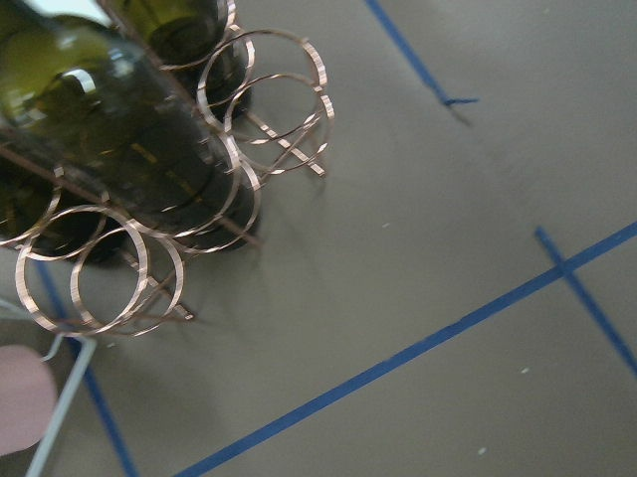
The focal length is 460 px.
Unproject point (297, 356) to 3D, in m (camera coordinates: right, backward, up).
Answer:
(-0.018, -0.384, -0.096)

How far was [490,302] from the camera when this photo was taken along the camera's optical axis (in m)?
0.378

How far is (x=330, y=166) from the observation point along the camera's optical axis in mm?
415

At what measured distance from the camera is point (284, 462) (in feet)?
1.211

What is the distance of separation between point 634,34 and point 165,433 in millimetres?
540

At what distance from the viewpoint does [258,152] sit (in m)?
0.423

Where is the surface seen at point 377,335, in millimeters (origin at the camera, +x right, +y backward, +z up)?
(48, -382, -78)

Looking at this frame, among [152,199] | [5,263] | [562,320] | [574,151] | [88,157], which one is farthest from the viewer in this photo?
[5,263]

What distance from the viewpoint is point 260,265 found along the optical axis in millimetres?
402

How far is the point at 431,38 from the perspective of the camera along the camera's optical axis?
1.420 feet

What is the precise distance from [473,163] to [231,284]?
235mm

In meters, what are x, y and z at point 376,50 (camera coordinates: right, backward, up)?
(0.054, -0.435, 0.180)

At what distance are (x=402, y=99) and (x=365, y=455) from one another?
1.005 feet

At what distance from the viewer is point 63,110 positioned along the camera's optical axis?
0.646 feet

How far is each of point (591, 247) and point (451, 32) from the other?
231 millimetres

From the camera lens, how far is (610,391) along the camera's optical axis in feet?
1.161

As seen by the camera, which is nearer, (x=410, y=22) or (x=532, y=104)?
(x=532, y=104)

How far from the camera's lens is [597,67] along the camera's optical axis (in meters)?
0.412

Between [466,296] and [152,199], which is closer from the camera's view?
[152,199]

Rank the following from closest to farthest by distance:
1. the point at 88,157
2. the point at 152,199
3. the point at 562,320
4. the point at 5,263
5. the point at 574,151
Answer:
the point at 88,157, the point at 152,199, the point at 562,320, the point at 574,151, the point at 5,263

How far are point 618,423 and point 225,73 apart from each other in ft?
1.358

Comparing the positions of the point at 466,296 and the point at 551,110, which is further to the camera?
the point at 551,110

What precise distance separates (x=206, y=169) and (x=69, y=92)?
3.73 inches
